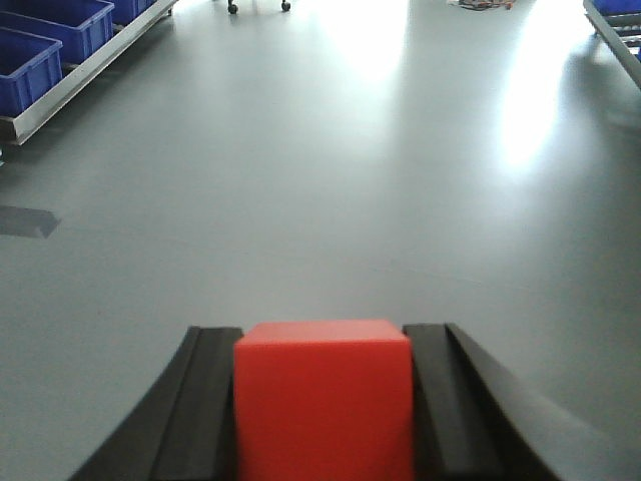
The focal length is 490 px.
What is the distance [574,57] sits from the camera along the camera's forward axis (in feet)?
9.036

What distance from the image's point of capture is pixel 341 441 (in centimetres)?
9.6

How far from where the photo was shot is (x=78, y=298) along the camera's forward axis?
4.613ft

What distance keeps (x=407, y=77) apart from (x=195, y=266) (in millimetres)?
1603

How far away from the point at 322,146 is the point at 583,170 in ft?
3.323

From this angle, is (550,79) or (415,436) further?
(550,79)

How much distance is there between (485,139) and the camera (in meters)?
2.094

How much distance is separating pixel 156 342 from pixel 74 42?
1396 mm

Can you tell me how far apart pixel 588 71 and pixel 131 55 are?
8.018 ft

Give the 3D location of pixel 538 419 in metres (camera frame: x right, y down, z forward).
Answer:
(0.035, 0.031, 0.080)

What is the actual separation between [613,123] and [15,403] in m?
2.404

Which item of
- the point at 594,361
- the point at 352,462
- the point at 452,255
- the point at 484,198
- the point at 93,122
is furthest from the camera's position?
the point at 93,122

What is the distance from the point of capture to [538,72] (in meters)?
2.605

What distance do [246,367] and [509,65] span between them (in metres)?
2.916

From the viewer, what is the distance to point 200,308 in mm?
1382

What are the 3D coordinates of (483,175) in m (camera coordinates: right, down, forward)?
(0.611, -0.181, 1.888)

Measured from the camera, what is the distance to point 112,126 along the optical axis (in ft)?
7.030

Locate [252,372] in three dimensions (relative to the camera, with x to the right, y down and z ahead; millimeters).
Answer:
(-13, 28, 94)

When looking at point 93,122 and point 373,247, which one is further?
point 93,122

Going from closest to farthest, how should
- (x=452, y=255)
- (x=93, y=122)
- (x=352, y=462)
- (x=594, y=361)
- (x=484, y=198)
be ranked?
(x=352, y=462), (x=594, y=361), (x=452, y=255), (x=484, y=198), (x=93, y=122)

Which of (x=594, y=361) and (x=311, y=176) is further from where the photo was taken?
(x=311, y=176)

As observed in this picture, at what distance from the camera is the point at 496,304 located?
1.406 meters

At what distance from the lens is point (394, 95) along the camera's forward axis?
240.3 cm
